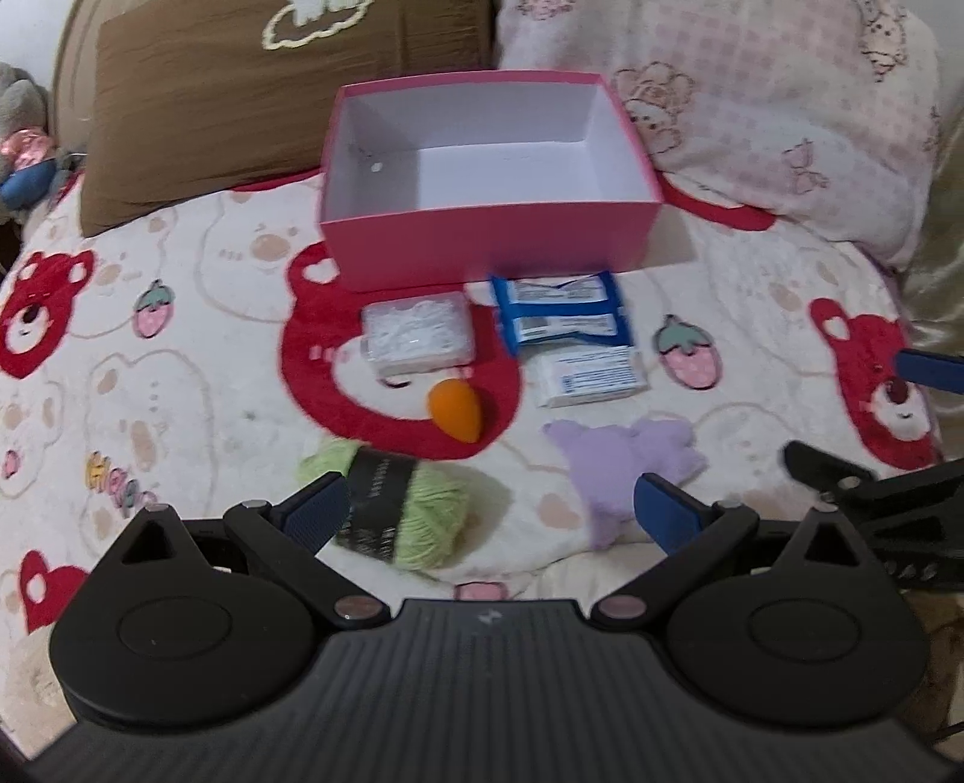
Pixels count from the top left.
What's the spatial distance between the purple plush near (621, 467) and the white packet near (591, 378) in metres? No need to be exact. 0.08 metres
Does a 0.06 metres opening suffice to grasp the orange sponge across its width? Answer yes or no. yes
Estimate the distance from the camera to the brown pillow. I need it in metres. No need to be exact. 0.41 metres
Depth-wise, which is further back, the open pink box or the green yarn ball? the open pink box
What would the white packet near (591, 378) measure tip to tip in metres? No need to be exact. 0.09 metres
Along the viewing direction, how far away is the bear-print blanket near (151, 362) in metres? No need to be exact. 0.38 metres
